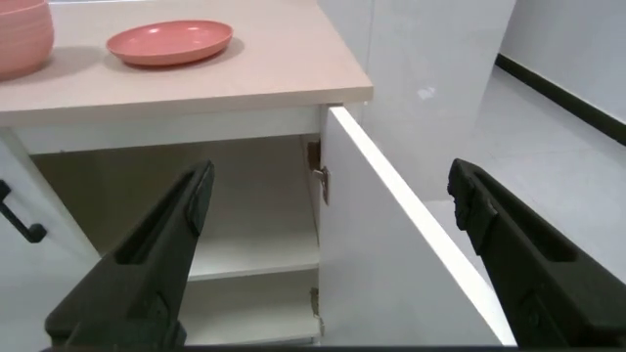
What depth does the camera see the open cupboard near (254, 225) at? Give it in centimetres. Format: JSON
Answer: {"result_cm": 65.8}
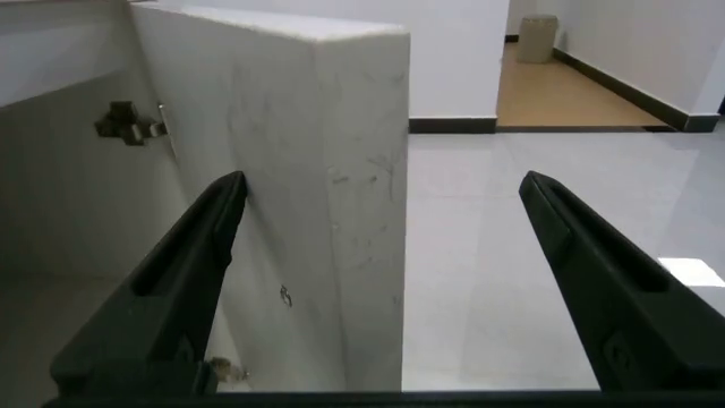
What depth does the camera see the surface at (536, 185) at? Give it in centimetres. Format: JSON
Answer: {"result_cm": 11.4}
